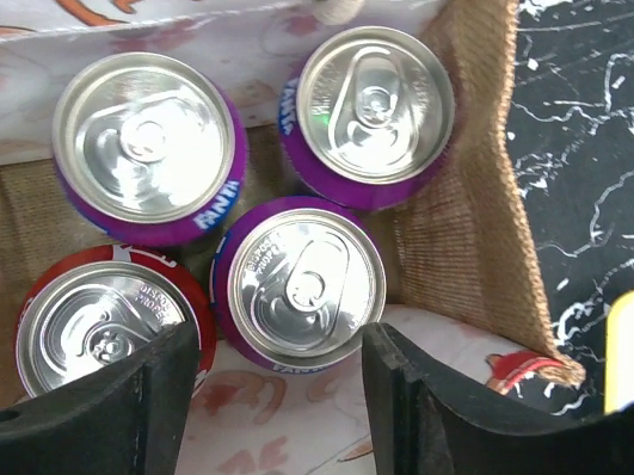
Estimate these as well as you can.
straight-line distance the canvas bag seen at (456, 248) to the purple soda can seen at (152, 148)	11.1 centimetres
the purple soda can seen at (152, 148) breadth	6.0 centimetres
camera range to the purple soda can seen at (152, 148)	14.6 centimetres
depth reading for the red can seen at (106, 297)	14.5 centimetres
